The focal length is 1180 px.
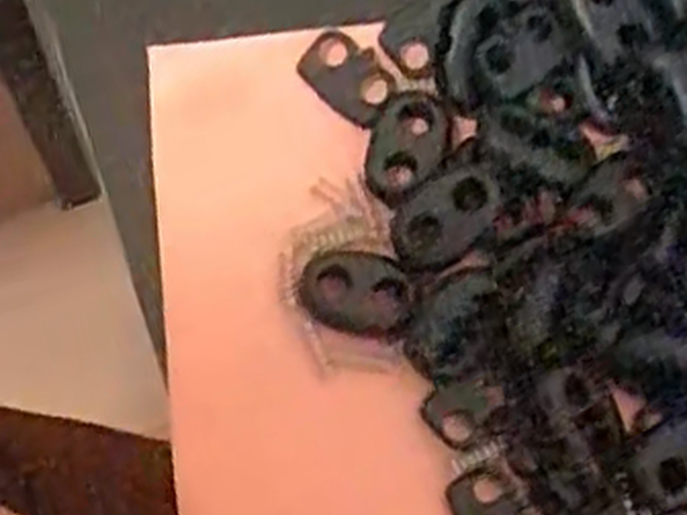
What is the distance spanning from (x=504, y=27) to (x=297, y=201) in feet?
0.163

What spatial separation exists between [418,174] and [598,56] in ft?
0.126

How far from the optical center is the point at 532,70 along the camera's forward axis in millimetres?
219

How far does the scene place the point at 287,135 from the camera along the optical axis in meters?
0.220

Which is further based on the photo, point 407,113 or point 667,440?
point 407,113

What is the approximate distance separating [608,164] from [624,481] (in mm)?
56

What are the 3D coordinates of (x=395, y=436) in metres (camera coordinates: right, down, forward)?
(0.009, 0.032, 0.208)

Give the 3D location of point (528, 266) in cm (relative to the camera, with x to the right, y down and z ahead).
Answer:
(3.3, 0.2, 21.2)

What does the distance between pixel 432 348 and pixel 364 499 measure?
2.9cm

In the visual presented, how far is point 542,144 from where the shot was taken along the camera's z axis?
21.6 cm

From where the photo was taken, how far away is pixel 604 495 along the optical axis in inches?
7.92

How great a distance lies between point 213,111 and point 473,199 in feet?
0.164

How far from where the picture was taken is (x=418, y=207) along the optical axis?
21.7cm

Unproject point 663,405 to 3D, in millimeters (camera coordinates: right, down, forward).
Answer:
(54, 25, 203)

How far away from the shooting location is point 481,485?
0.204m

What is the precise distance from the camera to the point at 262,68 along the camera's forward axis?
8.70 inches

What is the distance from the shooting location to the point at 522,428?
206 millimetres

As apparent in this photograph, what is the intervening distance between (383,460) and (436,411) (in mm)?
13

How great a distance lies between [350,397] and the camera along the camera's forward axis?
209mm
